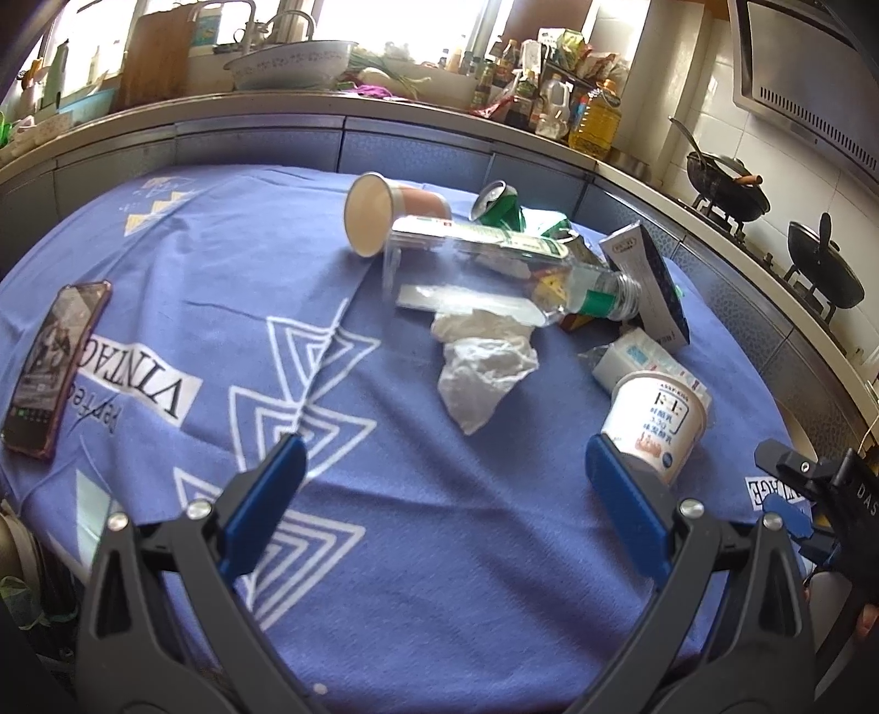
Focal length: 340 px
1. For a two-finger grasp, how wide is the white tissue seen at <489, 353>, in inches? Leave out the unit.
2.2
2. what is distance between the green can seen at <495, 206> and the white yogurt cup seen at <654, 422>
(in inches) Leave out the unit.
9.7
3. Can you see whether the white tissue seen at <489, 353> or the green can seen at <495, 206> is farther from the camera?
green can
